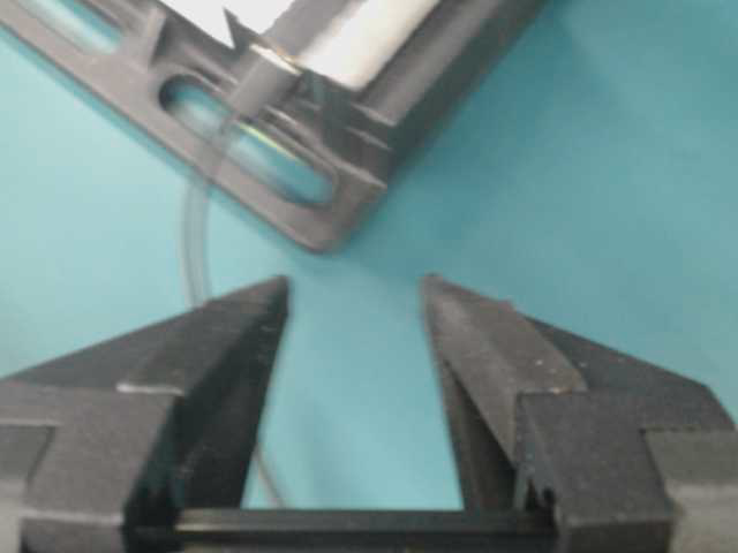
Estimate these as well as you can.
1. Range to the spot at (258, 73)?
approximately 0.198 metres
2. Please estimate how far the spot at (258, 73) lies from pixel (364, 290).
approximately 0.084 metres
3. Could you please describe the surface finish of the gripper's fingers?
The fingers have a dull, matte finish with angular, faceted faces.
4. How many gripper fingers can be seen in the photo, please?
Two
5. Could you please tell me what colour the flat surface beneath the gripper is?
Blue-green (teal)
